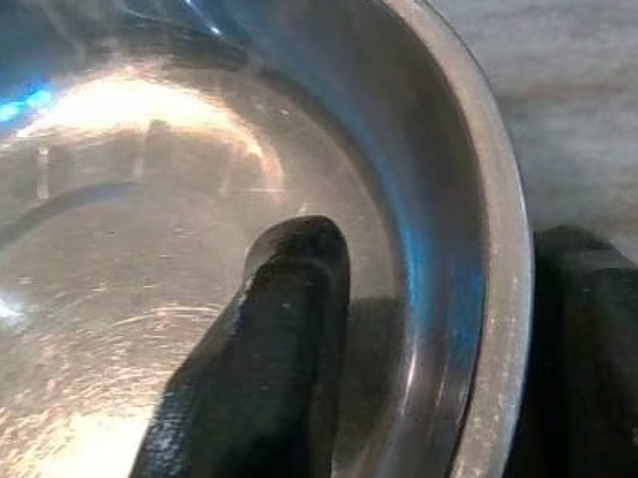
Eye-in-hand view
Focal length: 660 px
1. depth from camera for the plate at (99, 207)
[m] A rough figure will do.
0.15 m
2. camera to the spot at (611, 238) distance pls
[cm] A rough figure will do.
9 cm
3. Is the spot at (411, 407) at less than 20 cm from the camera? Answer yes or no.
Yes
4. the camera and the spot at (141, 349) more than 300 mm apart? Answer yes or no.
No
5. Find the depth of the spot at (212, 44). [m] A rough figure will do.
0.15 m
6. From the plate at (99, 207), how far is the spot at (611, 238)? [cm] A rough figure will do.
11 cm
